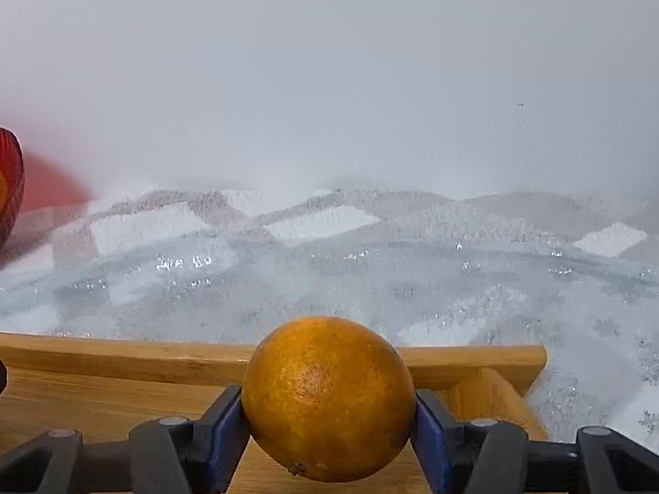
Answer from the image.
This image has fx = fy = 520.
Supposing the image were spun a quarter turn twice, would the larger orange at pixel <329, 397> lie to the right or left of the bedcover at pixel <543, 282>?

right

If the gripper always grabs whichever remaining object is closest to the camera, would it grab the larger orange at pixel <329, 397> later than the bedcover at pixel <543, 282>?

no

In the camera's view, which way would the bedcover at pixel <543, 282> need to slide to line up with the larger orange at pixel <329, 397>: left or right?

left

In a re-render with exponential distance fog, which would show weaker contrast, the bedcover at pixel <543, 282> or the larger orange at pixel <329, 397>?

the bedcover

